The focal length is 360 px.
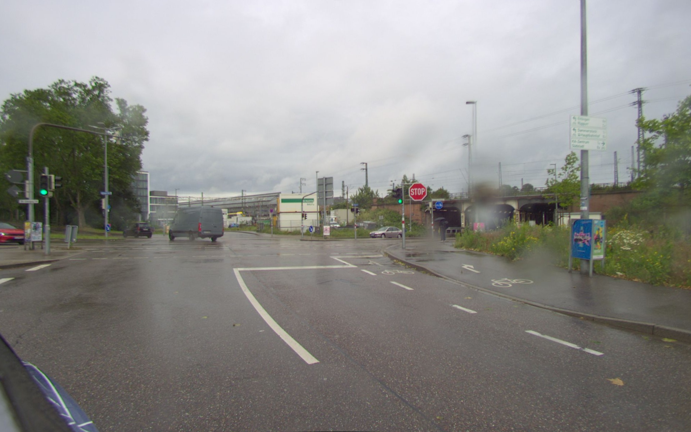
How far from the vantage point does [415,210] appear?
5966 centimetres

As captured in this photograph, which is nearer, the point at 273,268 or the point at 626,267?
the point at 626,267

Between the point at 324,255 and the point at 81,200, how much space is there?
163 feet

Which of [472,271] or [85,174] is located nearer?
[472,271]

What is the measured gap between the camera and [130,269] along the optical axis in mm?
10346

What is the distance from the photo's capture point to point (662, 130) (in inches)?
552

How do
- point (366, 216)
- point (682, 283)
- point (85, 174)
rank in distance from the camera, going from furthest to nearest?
point (366, 216) → point (85, 174) → point (682, 283)

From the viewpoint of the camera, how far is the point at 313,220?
55.9 metres

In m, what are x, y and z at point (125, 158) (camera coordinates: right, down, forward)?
(-31.78, -8.17, 53.24)

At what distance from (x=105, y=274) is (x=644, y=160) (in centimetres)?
1956

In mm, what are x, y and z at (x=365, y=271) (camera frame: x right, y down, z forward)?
(707, 1538, 10067)

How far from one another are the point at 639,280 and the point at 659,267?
0.42 metres

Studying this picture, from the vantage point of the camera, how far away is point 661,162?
13.6 meters

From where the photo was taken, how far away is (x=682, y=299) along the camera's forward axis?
6.50m

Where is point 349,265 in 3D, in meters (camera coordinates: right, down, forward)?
(0.29, 1.55, 11.35)

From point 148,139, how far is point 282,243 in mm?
26046

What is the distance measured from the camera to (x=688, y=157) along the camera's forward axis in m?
13.7

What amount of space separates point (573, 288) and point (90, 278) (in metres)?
11.6

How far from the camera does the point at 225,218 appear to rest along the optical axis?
26.9 metres

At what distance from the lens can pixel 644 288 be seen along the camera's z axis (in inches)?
280

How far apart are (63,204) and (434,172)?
202 feet

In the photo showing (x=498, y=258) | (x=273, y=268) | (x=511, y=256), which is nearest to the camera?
(x=273, y=268)

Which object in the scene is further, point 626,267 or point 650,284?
point 626,267
